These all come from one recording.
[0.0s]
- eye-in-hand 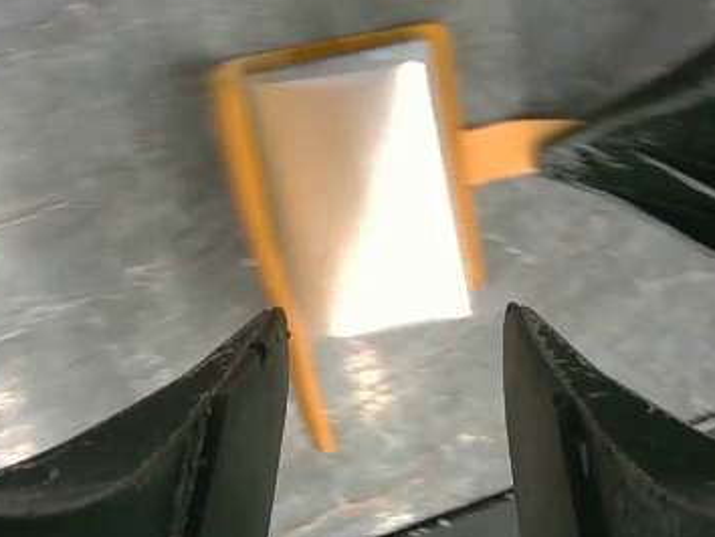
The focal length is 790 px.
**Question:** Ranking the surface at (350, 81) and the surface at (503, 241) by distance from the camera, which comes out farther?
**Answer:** The surface at (503, 241)

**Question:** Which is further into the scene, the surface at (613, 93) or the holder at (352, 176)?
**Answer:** The surface at (613, 93)

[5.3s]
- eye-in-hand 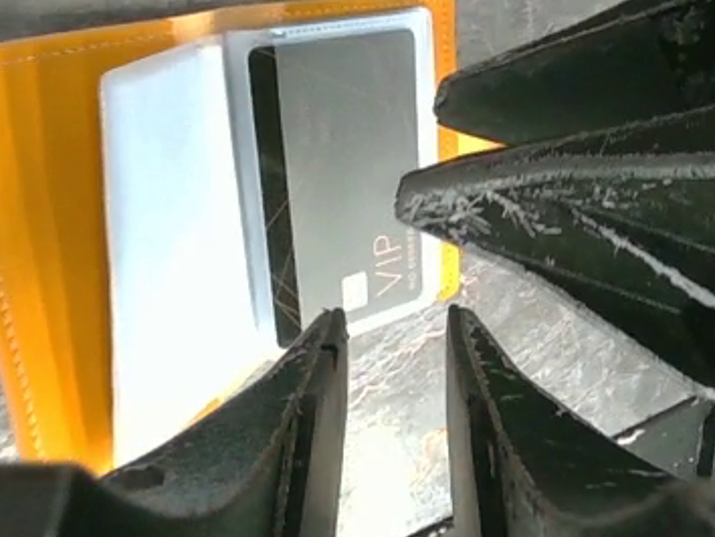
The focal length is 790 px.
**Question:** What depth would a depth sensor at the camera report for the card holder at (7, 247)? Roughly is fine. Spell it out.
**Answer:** Nineteen centimetres

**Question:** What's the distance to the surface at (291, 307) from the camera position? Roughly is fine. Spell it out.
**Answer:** Twenty-three centimetres

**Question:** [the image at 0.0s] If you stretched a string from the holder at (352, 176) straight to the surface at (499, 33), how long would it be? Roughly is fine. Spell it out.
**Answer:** Nine centimetres

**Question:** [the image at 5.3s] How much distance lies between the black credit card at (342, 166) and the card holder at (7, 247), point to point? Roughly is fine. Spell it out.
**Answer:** Nine centimetres

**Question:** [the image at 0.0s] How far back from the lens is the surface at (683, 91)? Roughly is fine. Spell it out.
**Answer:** Twenty-four centimetres

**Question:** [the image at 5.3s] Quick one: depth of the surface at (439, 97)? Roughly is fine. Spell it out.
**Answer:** Nineteen centimetres

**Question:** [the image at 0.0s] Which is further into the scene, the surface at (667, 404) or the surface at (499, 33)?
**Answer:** The surface at (667, 404)

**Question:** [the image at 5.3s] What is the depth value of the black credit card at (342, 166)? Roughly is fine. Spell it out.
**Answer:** Twenty-two centimetres

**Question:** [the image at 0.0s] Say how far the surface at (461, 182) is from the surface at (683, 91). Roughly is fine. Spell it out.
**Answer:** Nine centimetres

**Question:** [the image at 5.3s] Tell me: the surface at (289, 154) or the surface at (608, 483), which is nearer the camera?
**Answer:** The surface at (608, 483)

